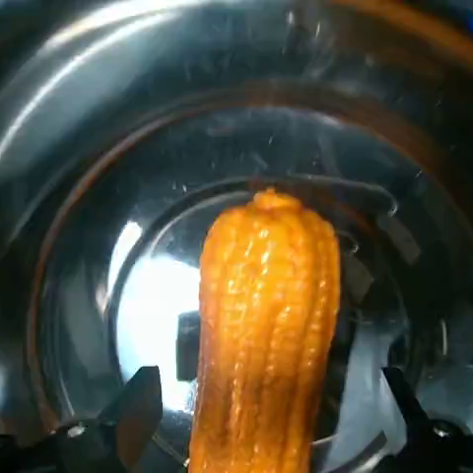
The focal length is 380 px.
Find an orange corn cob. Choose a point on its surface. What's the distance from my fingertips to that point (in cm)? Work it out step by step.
Where the fingertips would meet: pixel (273, 371), depth ≈ 15.6 cm
Orange corn cob: pixel (265, 318), depth ≈ 12.6 cm
Ahead = object depth - fingertip depth = 12.6 - 15.6 = -3.0 cm
Right of the fingertips ≈ -0.1 cm
Down from the fingertips ≈ -2.8 cm
Total distance = √(ahead² + right² + down²) = √((-3.0)² + (-0.1)² + (-2.8)²) = 4.1 cm
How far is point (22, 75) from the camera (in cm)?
14.0
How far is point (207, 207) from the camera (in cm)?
16.2
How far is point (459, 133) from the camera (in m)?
0.154
